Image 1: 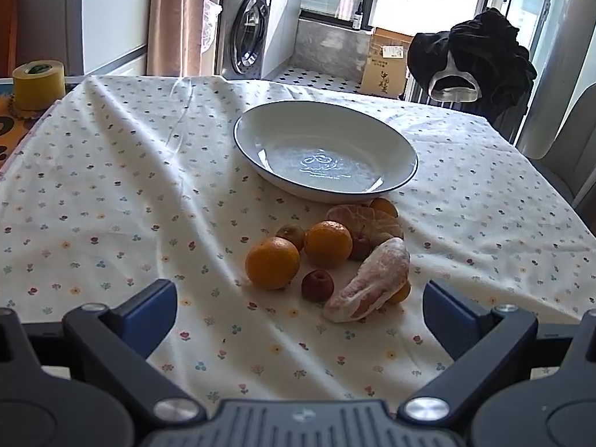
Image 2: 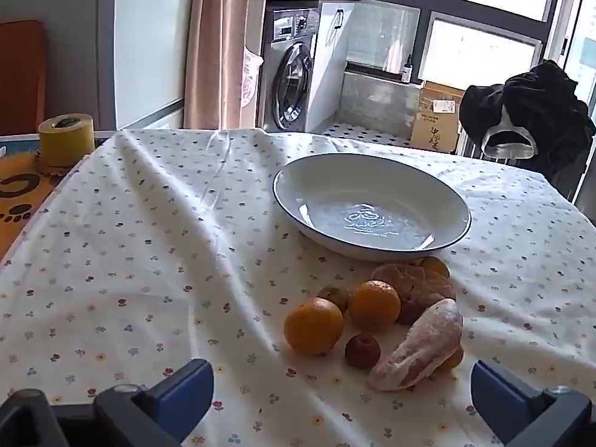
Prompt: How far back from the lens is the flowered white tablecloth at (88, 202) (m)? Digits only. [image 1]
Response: 0.373

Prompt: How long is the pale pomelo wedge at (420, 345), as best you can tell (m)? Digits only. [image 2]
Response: 0.077

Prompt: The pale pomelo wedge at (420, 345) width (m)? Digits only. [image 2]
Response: 0.031

